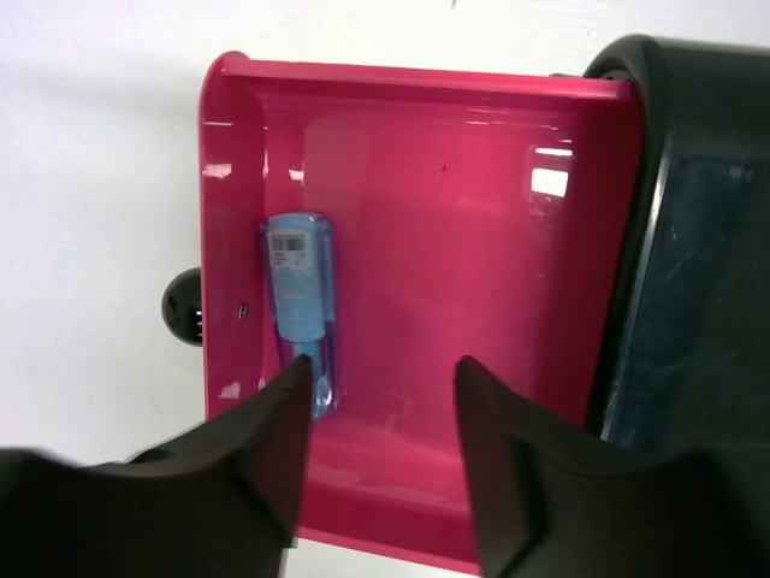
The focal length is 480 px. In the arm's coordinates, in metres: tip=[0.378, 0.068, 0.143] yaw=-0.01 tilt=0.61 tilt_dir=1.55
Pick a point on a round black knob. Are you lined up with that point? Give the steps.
Round black knob: at (183, 306)
Going straight down, the gripper lands at: (385, 327)
Offset right in the image: about -0.076 m
Offset up in the image: about 0.009 m
Image right, in the arm's axes = (cos(yaw), sin(yaw)) = (cos(-0.01), sin(-0.01)) = (1.000, -0.010)
Image up, in the arm's axes = (-sin(yaw), cos(yaw)) = (0.010, 1.000)
Move = offset right * image right + offset up * image up = -0.076 * (1.000, -0.010) + 0.009 * (0.010, 1.000) = (-0.076, 0.010) m
New position = tip + move = (0.378, 0.068) + (-0.076, 0.010) = (0.302, 0.078) m
Length of the move = sqrt((-0.076)^2 + 0.010^2) = 0.077 m
Lined up (within 0.02 m)? 0.077 >= 0.02, so no
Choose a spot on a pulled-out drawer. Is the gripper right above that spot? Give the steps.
Pulled-out drawer: at (481, 241)
Going straight down, the gripper lands at: (385, 327)
Offset right in the image: about 0.036 m
Offset up in the image: about 0.033 m
Image right, in the arm's axes = (cos(yaw), sin(yaw)) = (cos(-0.01), sin(-0.01)) = (1.000, -0.010)
Image up, in the arm's axes = (-sin(yaw), cos(yaw)) = (0.010, 1.000)
Move = offset right * image right + offset up * image up = 0.036 * (1.000, -0.010) + 0.033 * (0.010, 1.000) = (0.036, 0.033) m
New position = tip + move = (0.378, 0.068) + (0.036, 0.033) = (0.414, 0.101) m
Length of the move = sqrt(0.036^2 + 0.033^2) = 0.049 m
Lined up (within 0.02 m)? 0.049 >= 0.02, so no
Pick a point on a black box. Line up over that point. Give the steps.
Black box: at (698, 241)
Going straight down, the gripper lands at: (385, 327)
Offset right in the image: about 0.079 m
Offset up in the image: about 0.041 m
Image right, in the arm's axes = (cos(yaw), sin(yaw)) = (cos(-0.01), sin(-0.01)) = (1.000, -0.010)
Image up, in the arm's axes = (-sin(yaw), cos(yaw)) = (0.010, 1.000)
Move = offset right * image right + offset up * image up = 0.079 * (1.000, -0.010) + 0.041 * (0.010, 1.000) = (0.079, 0.040) m
New position = tip + move = (0.378, 0.068) + (0.079, 0.040) = (0.457, 0.108) m
Length of the move = sqrt(0.079^2 + 0.040^2) = 0.089 m
Lined up before the move (within 0.02 m)? 0.089 >= 0.02, so no
